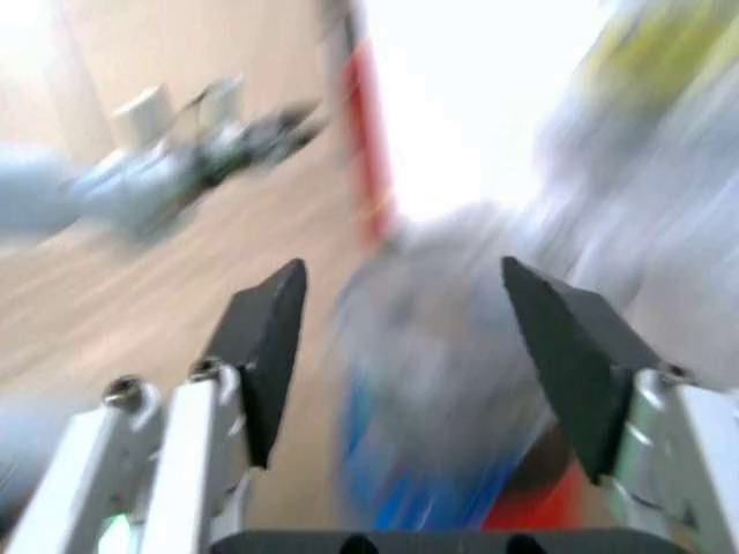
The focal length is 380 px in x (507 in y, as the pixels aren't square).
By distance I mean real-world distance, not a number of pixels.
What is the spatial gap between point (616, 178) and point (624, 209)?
0.093 feet

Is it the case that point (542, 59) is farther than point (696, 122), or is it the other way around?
point (542, 59)

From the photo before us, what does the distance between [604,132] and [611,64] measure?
0.171 feet

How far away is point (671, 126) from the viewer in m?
0.353

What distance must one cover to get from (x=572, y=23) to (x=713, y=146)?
0.176 m

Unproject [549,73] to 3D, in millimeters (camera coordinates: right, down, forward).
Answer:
(226, -193, 458)

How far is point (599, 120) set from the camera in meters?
0.411

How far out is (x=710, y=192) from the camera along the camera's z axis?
32.5 centimetres

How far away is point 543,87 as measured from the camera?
1.543 ft

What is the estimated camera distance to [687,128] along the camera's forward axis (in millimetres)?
341

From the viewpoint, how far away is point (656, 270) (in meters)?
0.364

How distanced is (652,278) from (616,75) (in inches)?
6.43

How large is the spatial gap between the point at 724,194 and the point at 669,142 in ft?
0.199

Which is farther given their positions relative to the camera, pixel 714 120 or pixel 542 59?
pixel 542 59

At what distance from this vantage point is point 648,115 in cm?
37.0

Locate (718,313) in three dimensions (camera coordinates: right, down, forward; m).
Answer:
(0.311, 0.021, 0.326)

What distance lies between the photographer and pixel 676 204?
0.348m

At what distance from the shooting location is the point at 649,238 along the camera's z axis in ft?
1.212

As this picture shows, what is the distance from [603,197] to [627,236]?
4.5 cm

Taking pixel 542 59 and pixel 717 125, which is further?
pixel 542 59

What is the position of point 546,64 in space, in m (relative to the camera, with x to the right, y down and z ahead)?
(0.224, -0.202, 0.460)
